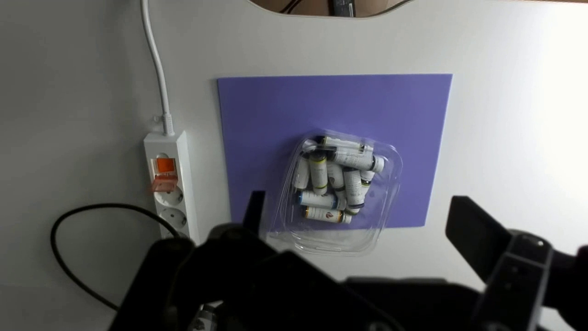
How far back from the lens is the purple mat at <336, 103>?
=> about 48.1 cm
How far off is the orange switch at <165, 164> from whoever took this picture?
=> about 47.1 cm
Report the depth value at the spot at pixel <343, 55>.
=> about 45.4 cm
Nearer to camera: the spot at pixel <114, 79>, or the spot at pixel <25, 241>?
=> the spot at pixel <114, 79>
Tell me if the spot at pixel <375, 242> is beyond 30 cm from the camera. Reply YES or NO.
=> YES
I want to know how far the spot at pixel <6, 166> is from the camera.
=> about 49.4 cm
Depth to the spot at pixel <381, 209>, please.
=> about 56.4 cm
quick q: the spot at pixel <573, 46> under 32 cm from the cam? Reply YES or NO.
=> NO
